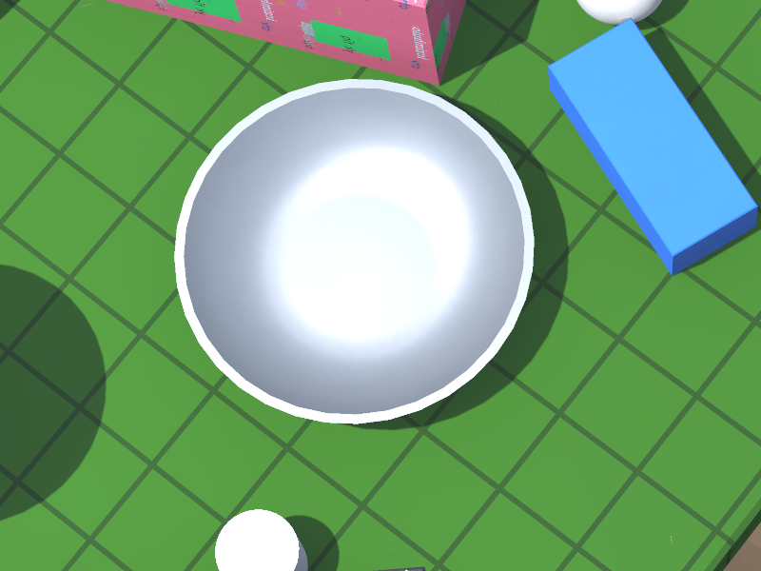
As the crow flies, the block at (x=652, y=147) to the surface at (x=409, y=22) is 86 mm.
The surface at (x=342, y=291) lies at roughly 913 mm from the camera.
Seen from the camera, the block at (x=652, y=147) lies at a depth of 899 mm.
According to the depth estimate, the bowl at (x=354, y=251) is 916 mm from the camera.
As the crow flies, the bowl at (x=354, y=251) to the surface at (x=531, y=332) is 62 mm.
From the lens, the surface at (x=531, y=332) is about 908 mm away.
